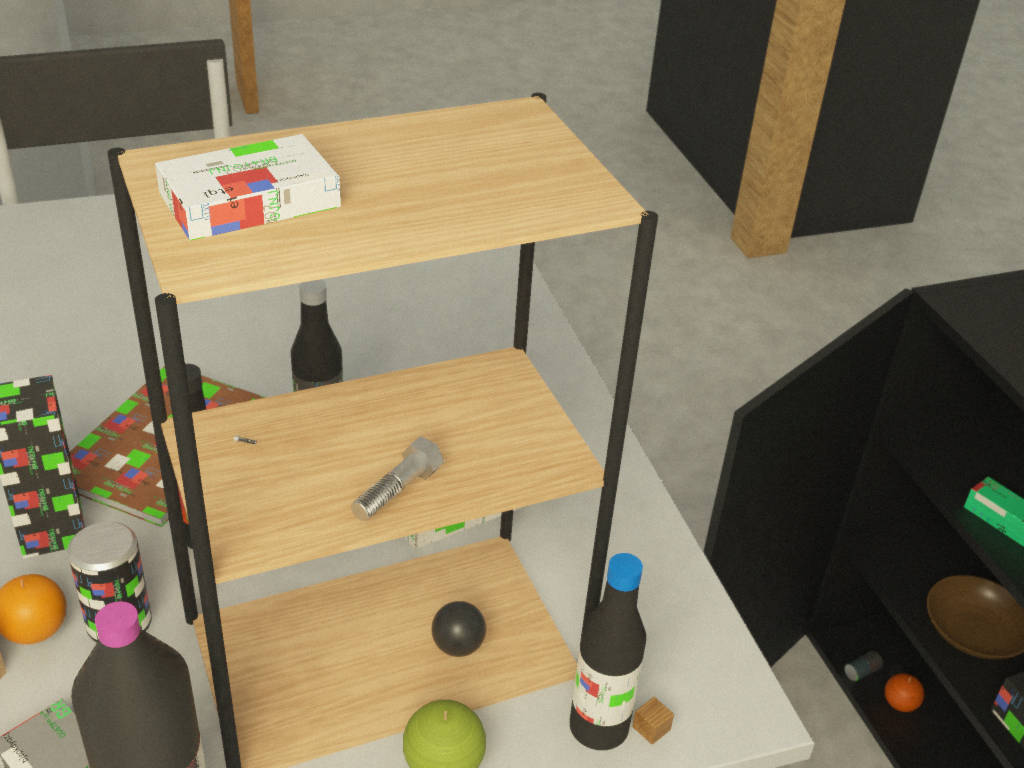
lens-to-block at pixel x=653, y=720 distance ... 1.2 metres
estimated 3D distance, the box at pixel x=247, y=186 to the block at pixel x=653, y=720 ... 0.7 metres
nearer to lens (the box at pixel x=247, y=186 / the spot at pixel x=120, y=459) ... The box at pixel x=247, y=186
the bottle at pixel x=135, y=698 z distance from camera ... 0.9 metres
